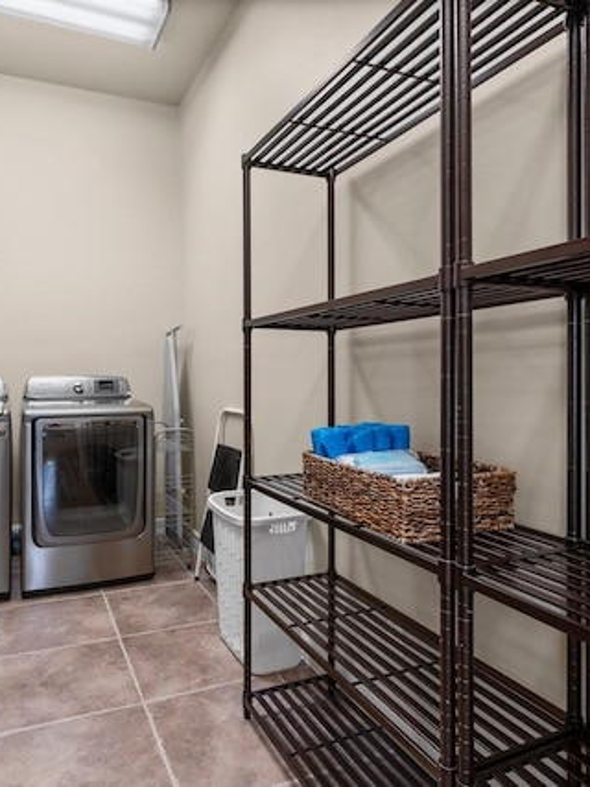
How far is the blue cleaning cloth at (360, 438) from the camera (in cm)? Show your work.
Opposite edges: (310, 445), (410, 433)
Actual span ≈ 25.6 cm
Span in the image = sqrt((410 - 310)^2 + (445 - 433)^2) = 101 px
Focal length ≈ 540 px
Depth = focal length * actual span / span in the image = 540 * 25.6 / 101 = 136.9 cm
